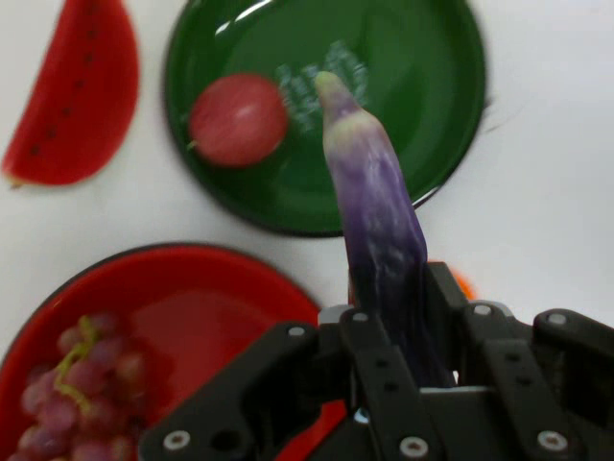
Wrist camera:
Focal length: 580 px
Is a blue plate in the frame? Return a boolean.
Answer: False
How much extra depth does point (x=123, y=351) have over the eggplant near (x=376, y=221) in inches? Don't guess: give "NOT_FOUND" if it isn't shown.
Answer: 7.4
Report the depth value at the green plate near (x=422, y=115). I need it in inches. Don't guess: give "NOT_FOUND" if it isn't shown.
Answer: 16.2
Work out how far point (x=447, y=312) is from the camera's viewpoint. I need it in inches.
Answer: 6.2
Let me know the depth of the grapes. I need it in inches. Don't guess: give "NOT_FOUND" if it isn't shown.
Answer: 13.4
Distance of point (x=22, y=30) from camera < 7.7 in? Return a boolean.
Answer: False
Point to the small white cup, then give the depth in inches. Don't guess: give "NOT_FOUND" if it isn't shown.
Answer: NOT_FOUND
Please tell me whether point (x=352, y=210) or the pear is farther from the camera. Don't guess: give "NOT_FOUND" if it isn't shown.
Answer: NOT_FOUND
